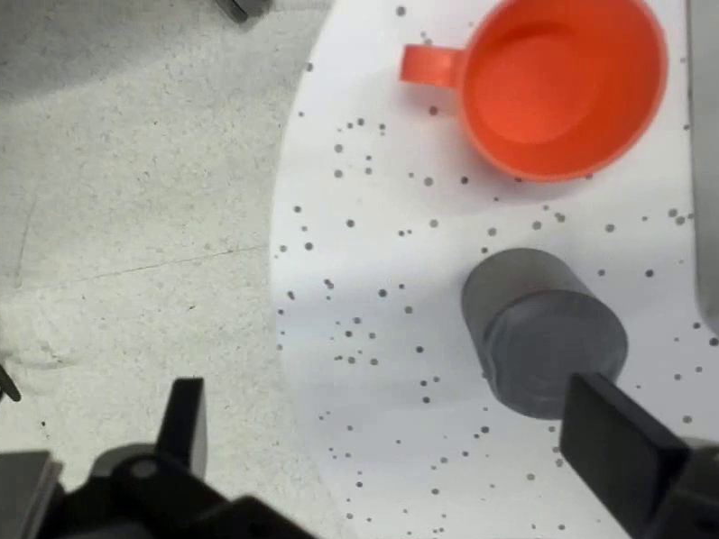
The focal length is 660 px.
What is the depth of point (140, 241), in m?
0.879
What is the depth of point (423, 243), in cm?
26.1
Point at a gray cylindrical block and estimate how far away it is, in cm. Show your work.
Position in the image: (542, 339)
Edge pixels: (481, 366), (590, 293)
Apparent size = √((590 − 481)² + (366 − 293)²) = 131 px
Actual size ≈ 4.0 cm
Distance = focal length × actual size / apparent size = 660 × 4.0 / 131 = 20.2 cm
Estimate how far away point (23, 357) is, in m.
0.978
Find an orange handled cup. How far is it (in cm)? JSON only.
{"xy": [538, 95], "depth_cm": 23.2}
